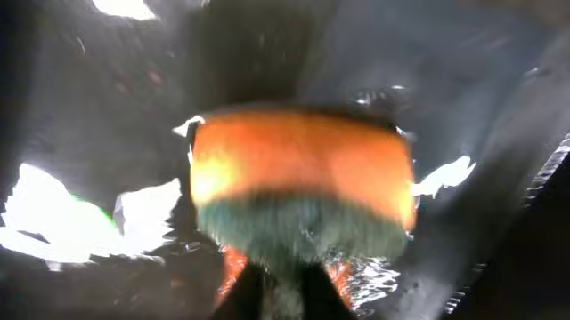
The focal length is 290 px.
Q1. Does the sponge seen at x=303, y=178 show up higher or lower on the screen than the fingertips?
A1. In the photo, the sponge seen at x=303, y=178 appears higher than the fingertips.

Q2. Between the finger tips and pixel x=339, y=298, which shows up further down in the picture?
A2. In the picture, pixel x=339, y=298 appears further down.

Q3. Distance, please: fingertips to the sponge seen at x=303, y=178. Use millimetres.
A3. About 34 mm from the sponge seen at x=303, y=178.

